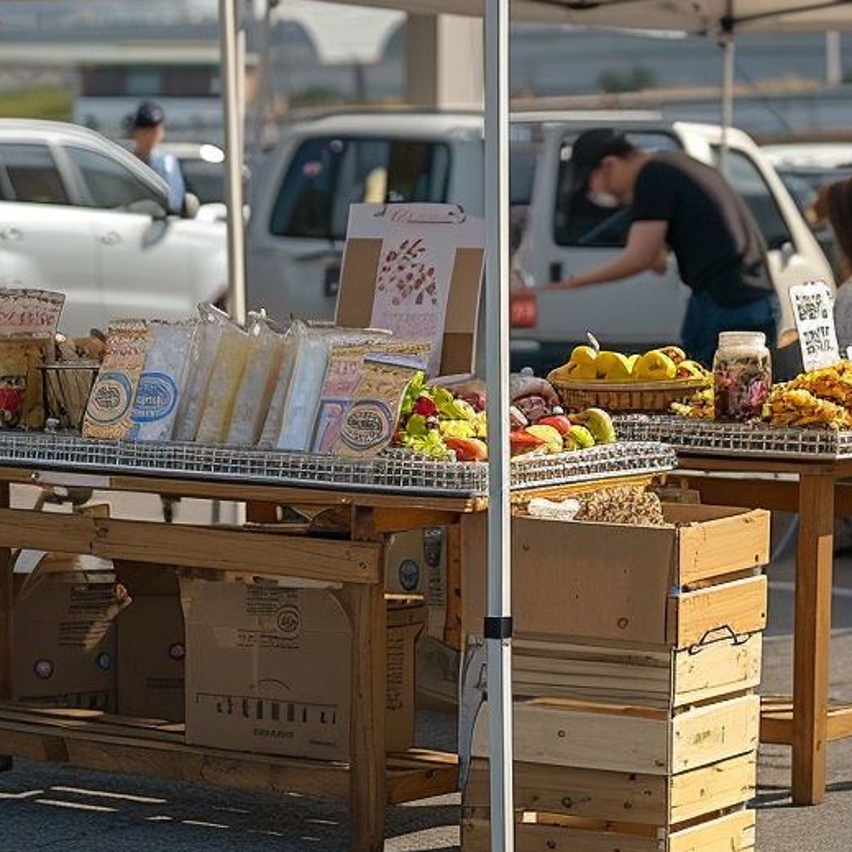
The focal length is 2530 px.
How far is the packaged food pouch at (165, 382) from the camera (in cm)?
650.4
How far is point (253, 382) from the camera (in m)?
6.42
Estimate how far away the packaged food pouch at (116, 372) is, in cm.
656.2
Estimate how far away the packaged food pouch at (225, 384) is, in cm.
644.5
